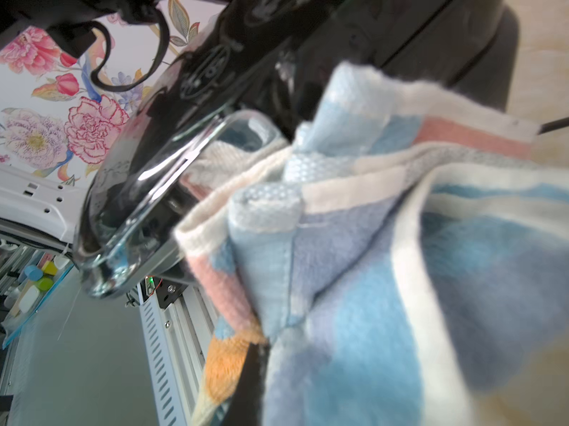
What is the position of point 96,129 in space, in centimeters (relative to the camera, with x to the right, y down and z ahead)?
(-46.3, -19.1, 55.5)

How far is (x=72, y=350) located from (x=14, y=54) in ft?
1.825

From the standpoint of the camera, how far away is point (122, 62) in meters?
0.524

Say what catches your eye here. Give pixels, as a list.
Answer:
- cloth (401,257)

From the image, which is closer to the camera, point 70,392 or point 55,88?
point 70,392

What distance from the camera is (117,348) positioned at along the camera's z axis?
0.402 metres

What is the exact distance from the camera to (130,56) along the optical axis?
20.80 inches

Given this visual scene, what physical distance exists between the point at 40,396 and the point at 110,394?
0.778ft

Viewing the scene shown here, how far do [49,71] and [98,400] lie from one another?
23.38 inches

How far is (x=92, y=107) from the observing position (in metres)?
0.530

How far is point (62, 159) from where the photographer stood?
0.545 metres

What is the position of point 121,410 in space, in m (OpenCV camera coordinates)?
(-0.235, 0.265, 0.341)

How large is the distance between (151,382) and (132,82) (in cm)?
59.3

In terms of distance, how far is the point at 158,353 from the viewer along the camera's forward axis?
354mm

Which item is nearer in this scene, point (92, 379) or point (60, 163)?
point (92, 379)

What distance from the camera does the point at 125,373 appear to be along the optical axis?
0.369 meters

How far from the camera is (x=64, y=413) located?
1.301 ft

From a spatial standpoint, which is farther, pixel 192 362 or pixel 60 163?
pixel 60 163
